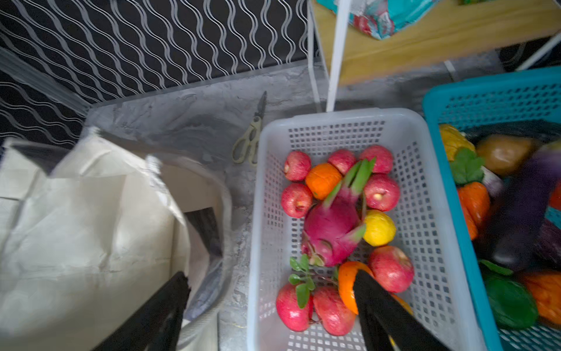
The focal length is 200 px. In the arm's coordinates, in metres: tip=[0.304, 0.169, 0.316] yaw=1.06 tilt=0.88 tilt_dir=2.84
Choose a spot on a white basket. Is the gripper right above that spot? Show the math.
White basket: pixel (425, 213)
Where the gripper would land: (305, 264)
Error right in the image ≈ 0.174 m
Error up in the image ≈ 0.063 m
Image right, in the arm's axes = (cos(yaw), sin(yaw)) = (cos(1.06), sin(1.06)) = (0.489, 0.872)
Image up, in the arm's axes = (-sin(yaw), cos(yaw)) = (-0.872, 0.489)
Move = error right × image right + error up × image up = 0.174 × (0.489, 0.872) + 0.063 × (-0.872, 0.489) = (0.030, 0.183) m
Goal = tip + move = (0.304, 0.169) + (0.030, 0.183) = (0.334, 0.352) m
Length of the move = √(0.030² + 0.183²) = 0.185 m
Lined up (within 0.02 m)? 0.185 ≥ 0.02, so no
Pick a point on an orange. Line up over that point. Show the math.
Orange: pixel (345, 285)
Where the gripper would land: (305, 264)
Error right in the image ≈ 0.053 m
Error up in the image ≈ -0.024 m
Image right, in the arm's axes = (cos(yaw), sin(yaw)) = (cos(1.06), sin(1.06)) = (0.489, 0.872)
Image up, in the arm's axes = (-sin(yaw), cos(yaw)) = (-0.872, 0.489)
Move = error right × image right + error up × image up = 0.053 × (0.489, 0.872) + (-0.024) × (-0.872, 0.489) = (0.047, 0.034) m
Goal = tip + move = (0.304, 0.169) + (0.047, 0.034) = (0.351, 0.203) m
Length of the move = √(0.047² + 0.034²) = 0.058 m
Lined up to begin with (within 0.02 m)? 0.058 ≥ 0.02, so no
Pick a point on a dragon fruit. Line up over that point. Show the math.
Dragon fruit: pixel (331, 231)
Where the gripper would land: (305, 264)
Error right in the image ≈ 0.041 m
Error up in the image ≈ 0.042 m
Image right, in the arm's axes = (cos(yaw), sin(yaw)) = (cos(1.06), sin(1.06)) = (0.489, 0.872)
Image up, in the arm's axes = (-sin(yaw), cos(yaw)) = (-0.872, 0.489)
Move = error right × image right + error up × image up = 0.041 × (0.489, 0.872) + 0.042 × (-0.872, 0.489) = (-0.017, 0.056) m
Goal = tip + move = (0.304, 0.169) + (-0.017, 0.056) = (0.287, 0.225) m
Length of the move = √((-0.017)² + 0.056²) = 0.059 m
Lined up to begin with (within 0.02 m)? 0.059 ≥ 0.02, so no
